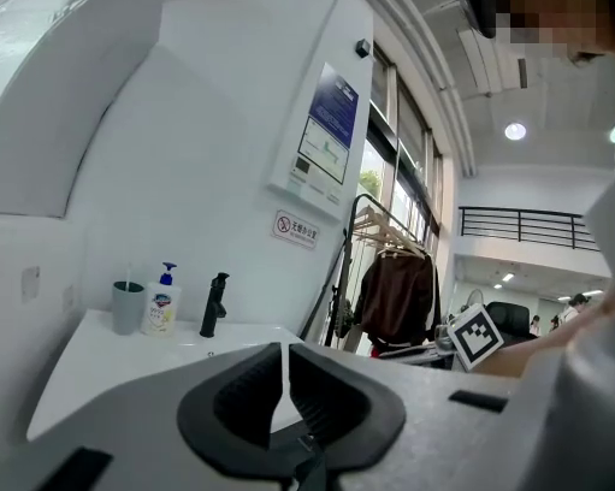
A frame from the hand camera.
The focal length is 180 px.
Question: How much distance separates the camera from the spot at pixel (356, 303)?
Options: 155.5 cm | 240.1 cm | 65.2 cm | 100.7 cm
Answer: 155.5 cm

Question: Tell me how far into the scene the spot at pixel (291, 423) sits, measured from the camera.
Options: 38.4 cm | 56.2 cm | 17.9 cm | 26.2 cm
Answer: 26.2 cm

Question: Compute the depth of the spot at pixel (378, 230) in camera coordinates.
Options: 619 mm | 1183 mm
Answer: 1183 mm

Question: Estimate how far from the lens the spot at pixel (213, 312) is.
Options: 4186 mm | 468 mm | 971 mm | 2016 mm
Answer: 468 mm

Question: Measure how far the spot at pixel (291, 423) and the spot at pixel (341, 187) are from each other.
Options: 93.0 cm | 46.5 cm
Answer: 93.0 cm

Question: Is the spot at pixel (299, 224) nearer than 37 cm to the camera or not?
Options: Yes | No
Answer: No

